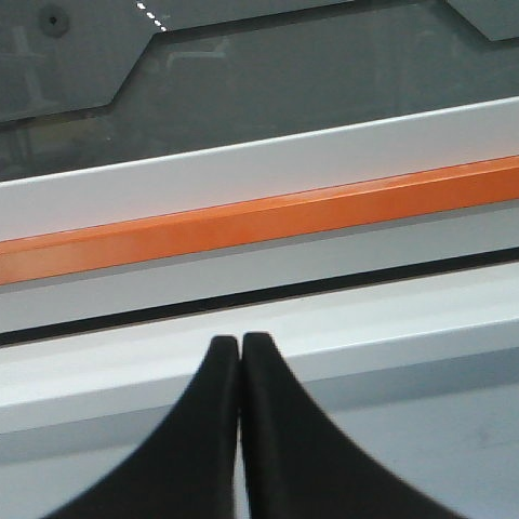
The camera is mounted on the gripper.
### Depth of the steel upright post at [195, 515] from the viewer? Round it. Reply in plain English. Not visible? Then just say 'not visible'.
not visible

